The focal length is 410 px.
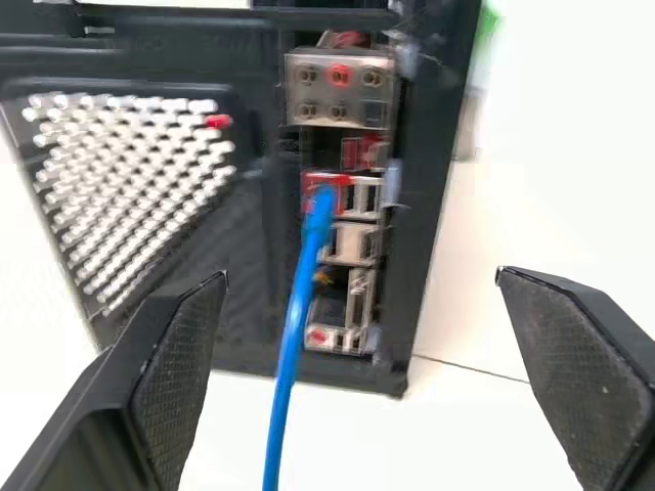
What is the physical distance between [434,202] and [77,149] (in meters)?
0.151

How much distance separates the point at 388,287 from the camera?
192 mm

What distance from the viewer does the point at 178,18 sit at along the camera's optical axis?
0.445 ft

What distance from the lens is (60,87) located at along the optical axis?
153 mm

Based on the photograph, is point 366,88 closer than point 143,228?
Yes

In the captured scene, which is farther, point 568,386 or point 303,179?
point 303,179

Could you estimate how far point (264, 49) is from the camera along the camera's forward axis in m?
0.139

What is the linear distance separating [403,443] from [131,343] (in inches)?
7.16

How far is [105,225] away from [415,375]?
0.601ft

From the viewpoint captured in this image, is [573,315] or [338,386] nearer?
[573,315]

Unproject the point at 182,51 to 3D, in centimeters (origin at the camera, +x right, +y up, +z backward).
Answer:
(-5.0, 6.8, -14.2)

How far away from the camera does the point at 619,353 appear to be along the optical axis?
0.063 m

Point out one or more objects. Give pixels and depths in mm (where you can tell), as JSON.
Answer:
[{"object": "port", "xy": [343, 180], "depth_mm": 165}, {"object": "mesh vent grille", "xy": [134, 193]}, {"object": "blue ethernet cable", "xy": [297, 338]}]

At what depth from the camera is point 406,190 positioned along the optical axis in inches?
6.46

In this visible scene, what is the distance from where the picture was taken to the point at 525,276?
9.2cm

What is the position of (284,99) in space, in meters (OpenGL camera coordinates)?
(-0.014, 0.054, -0.148)

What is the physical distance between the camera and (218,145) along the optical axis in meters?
0.160

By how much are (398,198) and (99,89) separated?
0.124 meters
